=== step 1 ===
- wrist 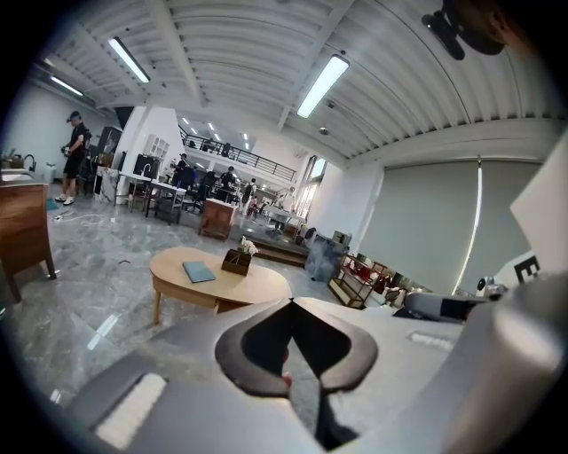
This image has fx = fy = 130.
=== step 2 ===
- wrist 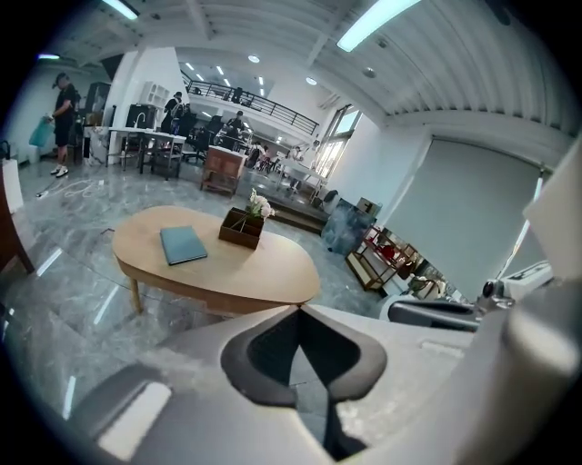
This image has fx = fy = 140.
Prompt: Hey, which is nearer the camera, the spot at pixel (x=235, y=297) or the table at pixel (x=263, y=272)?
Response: the spot at pixel (x=235, y=297)

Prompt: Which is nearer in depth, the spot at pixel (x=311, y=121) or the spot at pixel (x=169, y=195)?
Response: the spot at pixel (x=169, y=195)

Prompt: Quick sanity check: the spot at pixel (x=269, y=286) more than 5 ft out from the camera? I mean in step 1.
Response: no

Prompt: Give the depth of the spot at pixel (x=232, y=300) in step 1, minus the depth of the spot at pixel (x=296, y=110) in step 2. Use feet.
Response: -12.7 ft

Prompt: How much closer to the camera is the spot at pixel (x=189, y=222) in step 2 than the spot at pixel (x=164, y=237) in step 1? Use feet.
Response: 3.7 ft

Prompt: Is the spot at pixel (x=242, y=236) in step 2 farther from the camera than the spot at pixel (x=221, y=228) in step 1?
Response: no

